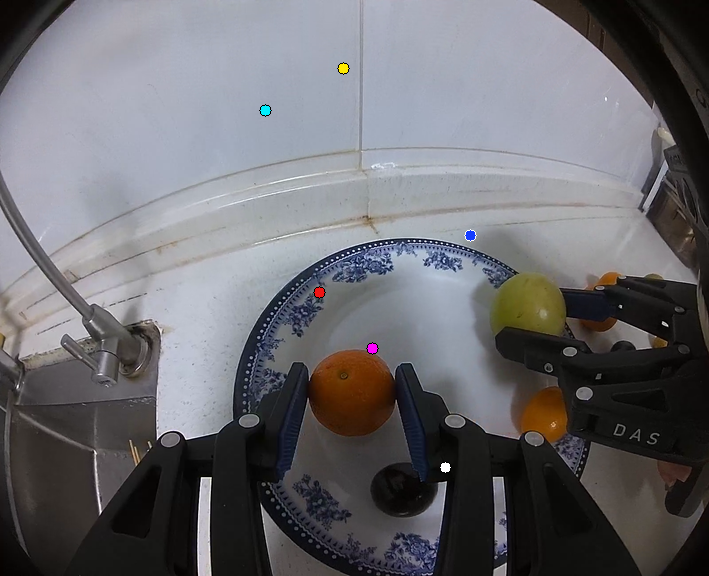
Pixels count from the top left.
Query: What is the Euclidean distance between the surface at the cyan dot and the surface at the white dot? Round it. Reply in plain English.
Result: Between the surface at the cyan dot and the surface at the white dot, the distance is 21 cm.
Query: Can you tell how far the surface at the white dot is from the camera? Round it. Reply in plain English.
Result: The surface at the white dot is at a depth of 7 cm.
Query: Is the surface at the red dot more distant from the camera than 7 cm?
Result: yes
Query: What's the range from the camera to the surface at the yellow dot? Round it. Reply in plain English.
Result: Seen from the camera, the surface at the yellow dot lies at a depth of 13 cm.
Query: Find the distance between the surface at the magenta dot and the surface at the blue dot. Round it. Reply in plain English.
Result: The segment joining the surface at the magenta dot and the surface at the blue dot has a length of 14 cm.
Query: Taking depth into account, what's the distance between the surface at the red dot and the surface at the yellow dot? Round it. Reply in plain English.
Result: As the crow flies, the surface at the red dot to the surface at the yellow dot is 15 cm.
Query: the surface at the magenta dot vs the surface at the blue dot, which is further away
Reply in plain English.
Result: Of the surface at the magenta dot and the surface at the blue dot, the one with the larger depth is the surface at the blue dot.
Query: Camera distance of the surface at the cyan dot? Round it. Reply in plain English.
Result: The depth of the surface at the cyan dot is 14 cm.
